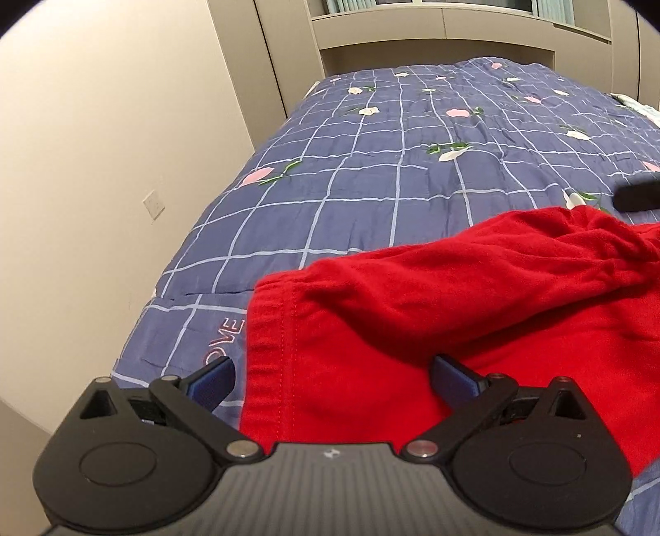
camera to pixel x=430, y=269 distance pls
(Unit: centimetres)
13.2
Give me the depth of pixel x=472, y=356. (Unit: centimetres)
12.9
what depth is the blue checked bedspread at x=371, y=173 at
(Unit: centimetres)
30.7
how far away is the beige wall at x=103, y=164 from the camera in this shot
(Unit: centimetres)
75.3
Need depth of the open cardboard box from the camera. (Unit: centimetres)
No open cardboard box in this image
Find the wall socket. Give the pixel, then the depth in centimetres.
x=153, y=203, 100.6 centimetres
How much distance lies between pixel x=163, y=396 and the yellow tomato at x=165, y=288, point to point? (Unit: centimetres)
Not in frame
